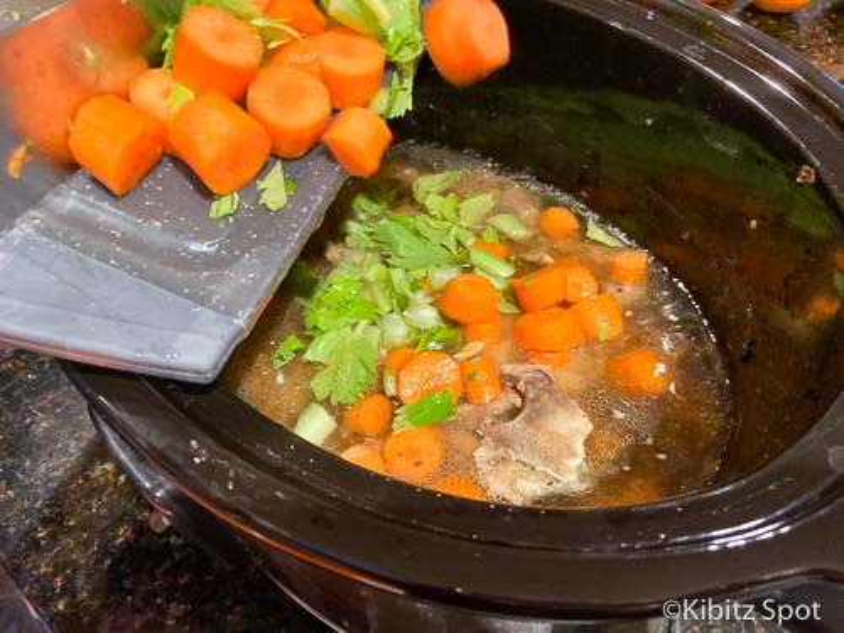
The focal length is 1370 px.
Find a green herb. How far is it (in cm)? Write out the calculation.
Position in the image: (409, 247)
Endpoints: (372, 230), (454, 262)
Size in the image = √((454 - 372)² + (262 - 230)²) = 88 px
True size ≈ 4.5 cm
Distance from the camera = focal length · true size / size in the image = 1370 · 4.5 / 88 = 70.1 cm
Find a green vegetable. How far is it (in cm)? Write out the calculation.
Position in the image: (424, 412)
Endpoints: (394, 424), (451, 402)
Size in the image = √((451 - 394)² + (424 - 402)²) = 61 px
True size ≈ 2.9 cm
Distance from the camera = focal length · true size / size in the image = 1370 · 2.9 / 61 = 65.1 cm
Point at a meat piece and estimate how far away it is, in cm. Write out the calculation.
Position in the image: (535, 443)
Endpoints: (520, 503), (549, 373)
Size in the image = √((549 - 520)² + (503 - 373)²) = 133 px
True size ≈ 6.1 cm
Distance from the camera = focal length · true size / size in the image = 1370 · 6.1 / 133 = 62.8 cm
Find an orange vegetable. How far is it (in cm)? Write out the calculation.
Position in the image: (220, 142)
Endpoints: (183, 107), (254, 176)
Size in the image = √((254 - 183)² + (176 - 107)²) = 99 px
True size ≈ 4.1 cm
Distance from the camera = focal length · true size / size in the image = 1370 · 4.1 / 99 = 56.7 cm
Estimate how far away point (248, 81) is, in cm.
58.8
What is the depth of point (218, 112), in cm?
56.7
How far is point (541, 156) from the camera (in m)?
0.743
